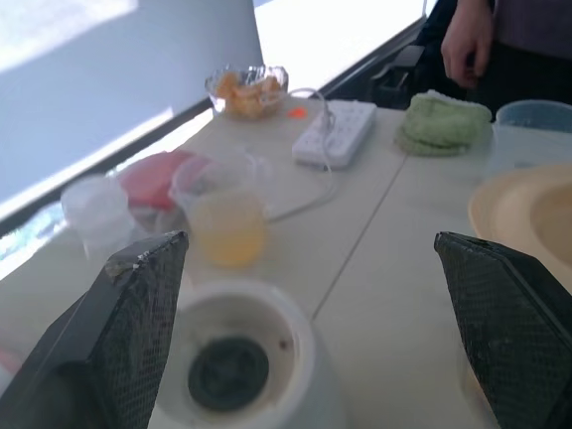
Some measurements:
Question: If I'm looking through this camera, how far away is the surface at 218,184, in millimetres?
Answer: It's roughly 429 millimeters from the lens.

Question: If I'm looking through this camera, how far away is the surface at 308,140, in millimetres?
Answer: It's roughly 598 millimeters from the lens.

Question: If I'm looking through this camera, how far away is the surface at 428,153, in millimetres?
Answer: It's roughly 584 millimeters from the lens.

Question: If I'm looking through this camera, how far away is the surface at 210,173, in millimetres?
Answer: It's roughly 449 millimeters from the lens.

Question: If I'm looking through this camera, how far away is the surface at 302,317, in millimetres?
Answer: It's roughly 215 millimeters from the lens.

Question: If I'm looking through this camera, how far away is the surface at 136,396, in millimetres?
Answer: It's roughly 68 millimeters from the lens.

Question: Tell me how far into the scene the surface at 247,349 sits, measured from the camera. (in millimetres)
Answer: Around 226 millimeters.

